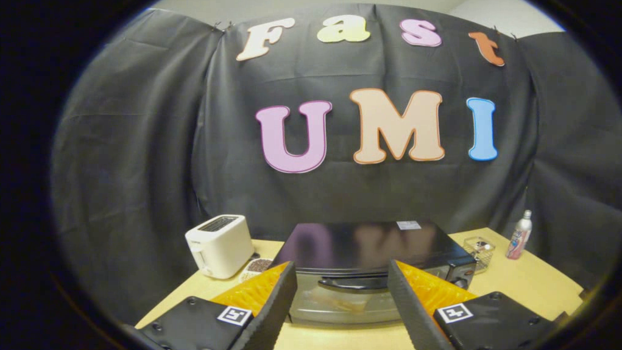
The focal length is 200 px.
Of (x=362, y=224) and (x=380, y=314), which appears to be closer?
(x=380, y=314)

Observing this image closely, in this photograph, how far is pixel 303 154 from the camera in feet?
2.510

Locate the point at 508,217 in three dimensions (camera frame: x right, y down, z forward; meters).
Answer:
(0.951, 0.228, 0.588)

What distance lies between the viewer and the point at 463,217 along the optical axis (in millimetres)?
641

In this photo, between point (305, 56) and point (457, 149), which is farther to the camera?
point (305, 56)

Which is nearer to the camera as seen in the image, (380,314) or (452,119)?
(380,314)

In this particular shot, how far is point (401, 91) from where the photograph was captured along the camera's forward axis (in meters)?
0.661

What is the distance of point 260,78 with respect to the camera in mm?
779

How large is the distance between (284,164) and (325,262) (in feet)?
1.824

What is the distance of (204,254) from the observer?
1.510 feet

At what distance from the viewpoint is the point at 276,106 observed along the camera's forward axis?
0.770 metres

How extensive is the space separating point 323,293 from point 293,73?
2.824 ft

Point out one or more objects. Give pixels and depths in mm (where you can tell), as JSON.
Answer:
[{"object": "white toaster", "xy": [219, 245], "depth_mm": 479}, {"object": "toaster oven", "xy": [373, 257], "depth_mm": 282}, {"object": "small clear container", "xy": [480, 251]}, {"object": "upright slim bottle", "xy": [519, 236]}]

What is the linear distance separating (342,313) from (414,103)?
792 mm

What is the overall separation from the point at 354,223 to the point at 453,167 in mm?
527

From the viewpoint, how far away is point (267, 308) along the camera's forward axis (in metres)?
0.075

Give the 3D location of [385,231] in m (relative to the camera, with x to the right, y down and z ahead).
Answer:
(0.154, 0.136, 0.385)

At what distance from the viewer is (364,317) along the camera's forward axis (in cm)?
26.3
